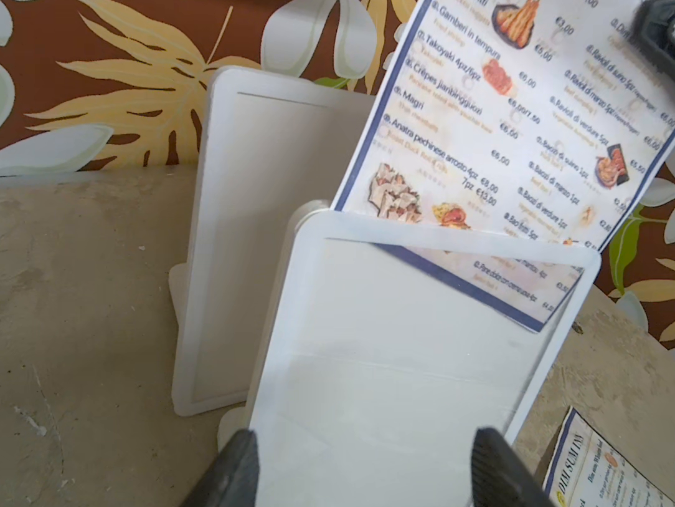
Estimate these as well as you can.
**Question:** How far ahead, along the approach direction, is the rack at (391, 396) from the gripper fingers?
**Answer:** 3.1 in

**Question:** What's the lateral misalignment of the rack at (391, 396) relative to the jaws?
**Answer:** Right: 0.4 in

